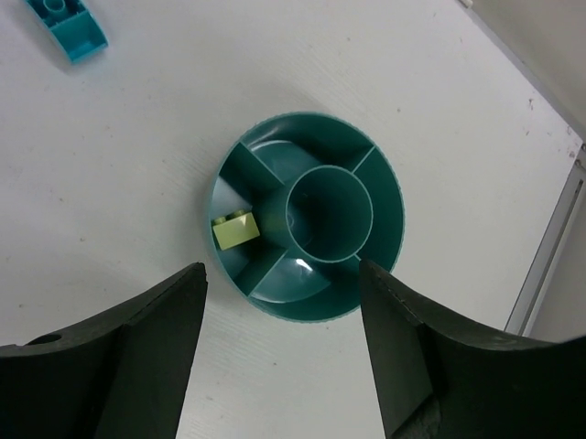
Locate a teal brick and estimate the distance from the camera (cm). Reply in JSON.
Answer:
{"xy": [67, 27], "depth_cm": 25.4}

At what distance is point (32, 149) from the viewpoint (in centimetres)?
27.6

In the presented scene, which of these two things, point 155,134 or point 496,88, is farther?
point 496,88

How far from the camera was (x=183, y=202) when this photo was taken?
0.313 meters

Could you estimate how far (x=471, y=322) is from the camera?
8.3 cm

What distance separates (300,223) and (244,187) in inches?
2.35

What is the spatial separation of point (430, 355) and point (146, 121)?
0.991ft

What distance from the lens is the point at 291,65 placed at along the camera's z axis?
0.354 metres

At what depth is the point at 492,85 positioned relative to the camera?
1.475 ft

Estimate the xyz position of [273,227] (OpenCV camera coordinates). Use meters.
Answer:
(-0.015, 0.004, 0.249)

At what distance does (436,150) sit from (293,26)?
206 millimetres

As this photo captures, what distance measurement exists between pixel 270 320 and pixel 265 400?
0.072 meters

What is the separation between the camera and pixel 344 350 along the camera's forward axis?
14.17 inches

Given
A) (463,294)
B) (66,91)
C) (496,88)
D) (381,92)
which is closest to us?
(66,91)

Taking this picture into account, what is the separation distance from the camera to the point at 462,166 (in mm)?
426

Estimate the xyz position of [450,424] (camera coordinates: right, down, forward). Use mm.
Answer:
(29, 38, 67)

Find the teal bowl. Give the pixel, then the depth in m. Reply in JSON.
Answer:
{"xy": [380, 230], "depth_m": 0.300}

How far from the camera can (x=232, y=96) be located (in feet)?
1.090

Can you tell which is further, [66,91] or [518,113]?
[518,113]
